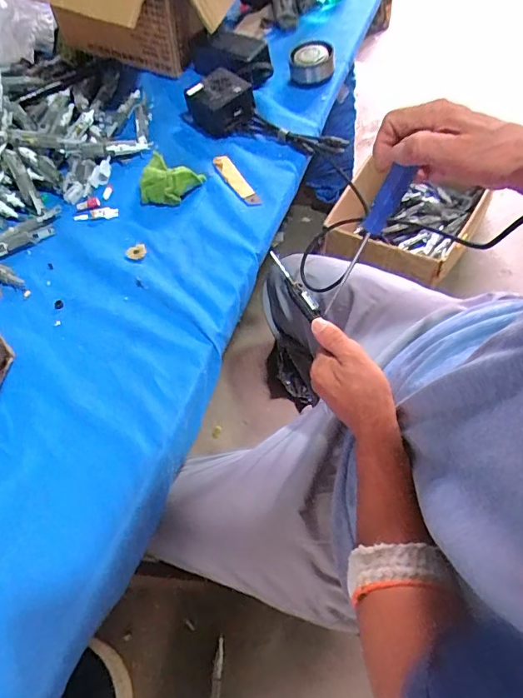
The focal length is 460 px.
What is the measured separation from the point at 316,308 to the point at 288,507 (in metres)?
0.213

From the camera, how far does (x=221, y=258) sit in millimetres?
581

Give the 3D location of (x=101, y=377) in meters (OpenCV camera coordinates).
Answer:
(-0.180, 0.032, 0.522)

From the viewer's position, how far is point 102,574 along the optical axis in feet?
1.402

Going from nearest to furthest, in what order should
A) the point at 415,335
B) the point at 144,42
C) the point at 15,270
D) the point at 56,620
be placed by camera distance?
the point at 56,620
the point at 415,335
the point at 15,270
the point at 144,42

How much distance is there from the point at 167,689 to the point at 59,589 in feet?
2.064

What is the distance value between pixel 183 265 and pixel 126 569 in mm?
346

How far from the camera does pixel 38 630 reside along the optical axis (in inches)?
16.16

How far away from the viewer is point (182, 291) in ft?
1.830

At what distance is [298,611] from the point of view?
507mm

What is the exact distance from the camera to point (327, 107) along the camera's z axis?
0.679 meters

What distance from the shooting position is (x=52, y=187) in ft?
2.187

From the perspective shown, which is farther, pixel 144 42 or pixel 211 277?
pixel 144 42

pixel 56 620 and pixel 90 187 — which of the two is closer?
pixel 56 620

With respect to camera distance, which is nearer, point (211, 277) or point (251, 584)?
point (251, 584)

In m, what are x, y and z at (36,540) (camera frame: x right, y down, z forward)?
(-0.213, 0.181, 0.440)

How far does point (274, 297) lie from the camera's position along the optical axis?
75.5 cm

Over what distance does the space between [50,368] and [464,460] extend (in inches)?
17.52

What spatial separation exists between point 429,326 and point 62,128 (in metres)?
0.608

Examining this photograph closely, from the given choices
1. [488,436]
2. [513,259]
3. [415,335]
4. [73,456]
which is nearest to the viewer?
[488,436]

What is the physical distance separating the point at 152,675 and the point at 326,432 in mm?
718

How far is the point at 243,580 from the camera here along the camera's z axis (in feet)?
1.692

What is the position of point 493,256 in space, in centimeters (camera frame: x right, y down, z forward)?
(61.6, -24.4, 123.3)
